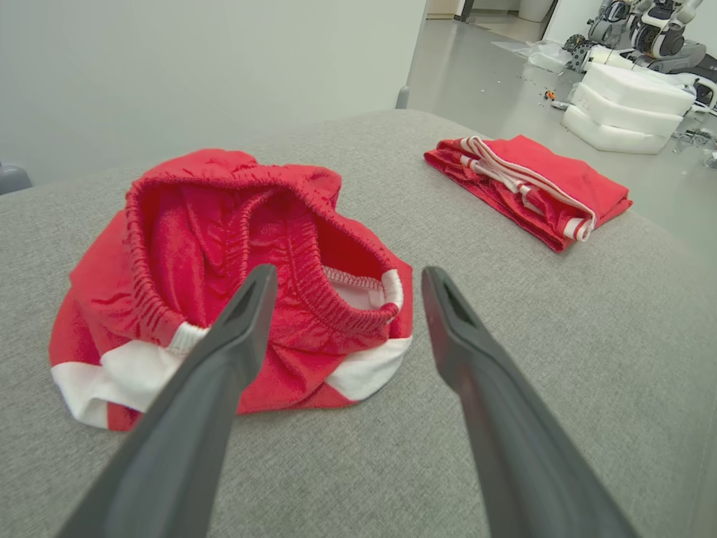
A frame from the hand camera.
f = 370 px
range to the surface at (527, 330) - 25.4 centimetres
the surface at (460, 438) depth (from camera) - 19.0 centimetres
closer one (the surface at (619, 336), the surface at (255, 47)) - the surface at (619, 336)
closer one (the surface at (470, 77), the surface at (620, 134)) - the surface at (620, 134)
direct distance the surface at (620, 134)–the surface at (255, 47) - 166.4 centimetres
